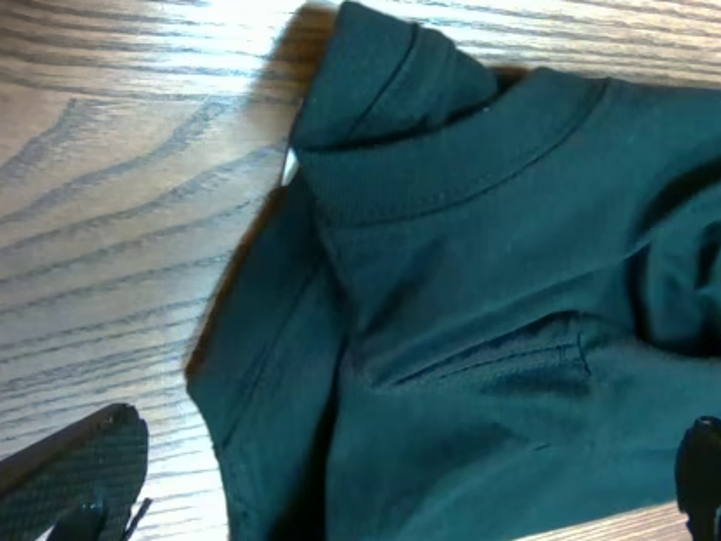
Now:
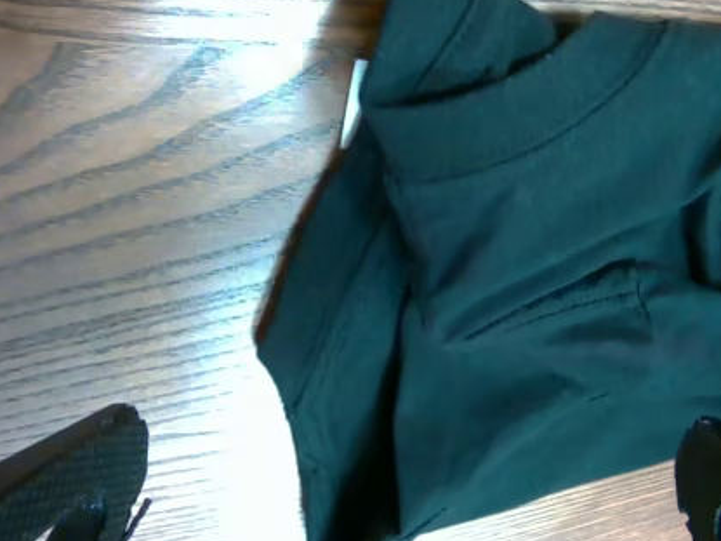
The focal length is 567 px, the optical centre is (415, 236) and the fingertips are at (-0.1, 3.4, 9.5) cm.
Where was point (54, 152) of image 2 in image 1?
[63, 200]
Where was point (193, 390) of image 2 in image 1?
[185, 430]
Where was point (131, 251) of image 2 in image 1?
[133, 294]
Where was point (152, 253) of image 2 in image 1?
[153, 296]
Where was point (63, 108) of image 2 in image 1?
[73, 160]
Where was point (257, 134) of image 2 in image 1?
[258, 184]
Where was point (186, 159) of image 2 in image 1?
[190, 207]
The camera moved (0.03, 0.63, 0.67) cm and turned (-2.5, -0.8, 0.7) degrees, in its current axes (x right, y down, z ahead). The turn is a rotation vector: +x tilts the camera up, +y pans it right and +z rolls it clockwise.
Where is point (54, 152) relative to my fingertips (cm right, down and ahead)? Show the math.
Same point in image 1: (63, 200)
Lens distortion: small
Corrected for the turn = (63, 200) rotated by (2.5, 0.8, -0.7) degrees = (72, 180)
Parallax in y = 180 - 152 = 28 px
Pixels from centre = 180 - 236 = -56 px
Depth = (focal length * move down - pixels from centre * move ahead) / parallax = (567 * 0.63 - (-56) * 0.67) / 28 = (357.21 - (-37.52)) / 28 = 394.73 / 28 = 14.1 cm
Right of the camera = (x - centre x) * depth / focal length = (54 - 415) * 14.1 / 567 = -9.0 cm
Down from the camera = (y - centre y) * depth / focal length = (152 - 236) * 14.1 / 567 = -2.1 cm
From the fingertips = (right, down, depth) - fingertips = (-9.0, -2.1, 14.1) - (-0.1, 3.4, 9.5) = (-8.9, -5.5, 4.6) cm
Between the fingers? no
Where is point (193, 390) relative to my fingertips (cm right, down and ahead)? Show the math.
Same point in image 1: (185, 430)
Lens distortion: small
Corrected for the turn = (185, 430) rotated by (2.5, 0.8, -0.7) degrees = (199, 404)
Parallax in y = 404 - 390 = 14 px
Pixels from centre = 404 - 236 = 168 px
Depth = (focal length * move down - pixels from centre * move ahead) / parallax = (567 * 0.63 - 168 * 0.67) / 14 = (357.21 - 112.56) / 14 = 244.65 / 14 = 17.5 cm
Right of the camera = (x - centre x) * depth / focal length = (193 - 415) * 17.5 / 567 = -6.9 cm
Down from the camera = (y - centre y) * depth / focal length = (390 - 236) * 17.5 / 567 = 4.8 cm
From the fingertips = (right, down, depth) - fingertips = (-6.9, 4.8, 17.5) - (-0.1, 3.4, 9.5) = (-6.8, 1.4, 8.0) cm
Between the fingers? no
